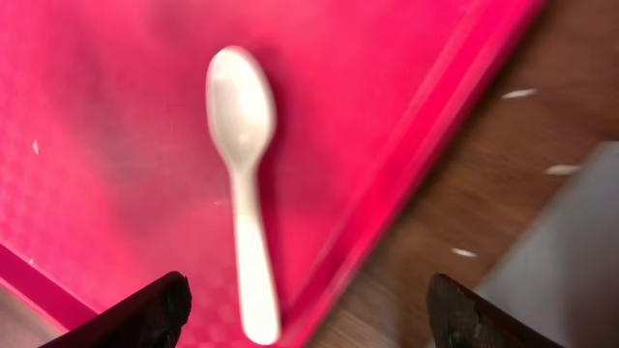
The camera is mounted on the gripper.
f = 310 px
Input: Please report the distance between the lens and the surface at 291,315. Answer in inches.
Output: About 7.0 inches.
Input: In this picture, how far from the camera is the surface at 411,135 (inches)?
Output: About 5.5 inches from the camera.
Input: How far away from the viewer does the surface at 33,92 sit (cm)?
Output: 19.8 centimetres.
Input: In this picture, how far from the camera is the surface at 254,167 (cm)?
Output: Roughly 15.8 centimetres from the viewpoint.
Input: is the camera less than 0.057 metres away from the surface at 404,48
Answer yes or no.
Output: No.
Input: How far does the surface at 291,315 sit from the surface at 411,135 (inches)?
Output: They're about 4.6 inches apart.
